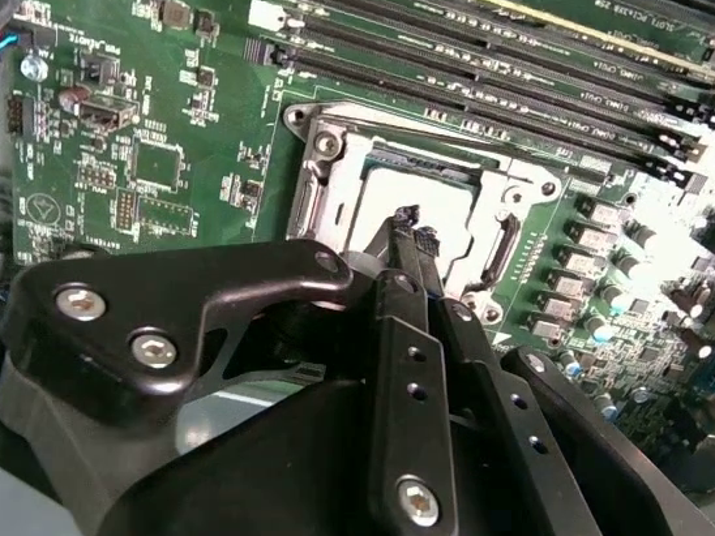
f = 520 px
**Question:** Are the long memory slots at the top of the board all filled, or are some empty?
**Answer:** Some of the memory slots are empty.

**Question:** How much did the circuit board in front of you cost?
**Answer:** Can't tell from the photo.

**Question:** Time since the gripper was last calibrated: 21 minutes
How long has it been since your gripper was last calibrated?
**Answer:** It has been 21 minutes since my gripper was last calibrated.

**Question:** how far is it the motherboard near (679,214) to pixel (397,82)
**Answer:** 11.9 cm

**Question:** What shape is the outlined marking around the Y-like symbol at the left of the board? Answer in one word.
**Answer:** Circle

